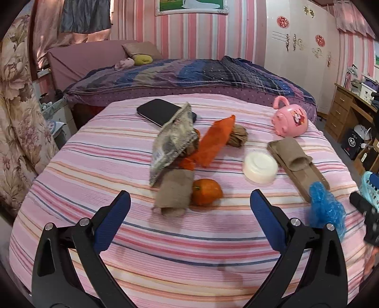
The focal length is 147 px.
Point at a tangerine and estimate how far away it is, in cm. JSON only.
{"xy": [206, 191], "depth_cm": 16.6}
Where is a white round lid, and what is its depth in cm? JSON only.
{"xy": [259, 167], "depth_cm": 20.1}
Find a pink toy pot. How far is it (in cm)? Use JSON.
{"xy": [290, 119], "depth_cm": 25.6}
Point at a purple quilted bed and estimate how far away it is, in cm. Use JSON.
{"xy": [189, 76], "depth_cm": 82.5}
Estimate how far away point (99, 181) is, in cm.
19.2
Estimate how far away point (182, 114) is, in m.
0.221
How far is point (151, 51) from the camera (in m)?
2.086
